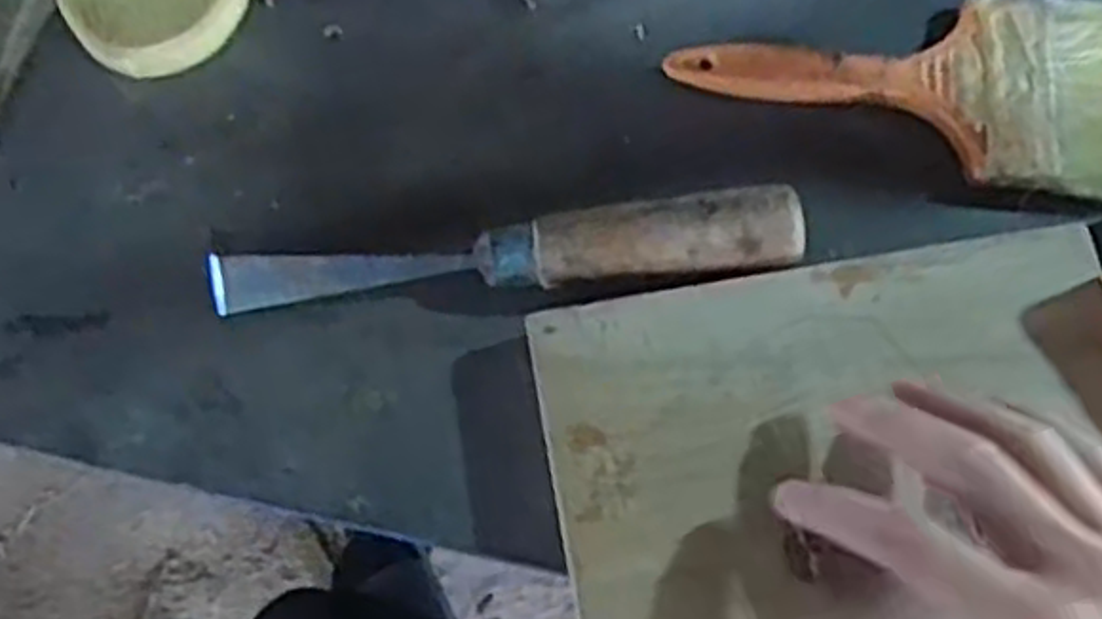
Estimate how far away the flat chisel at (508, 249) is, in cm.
43.5
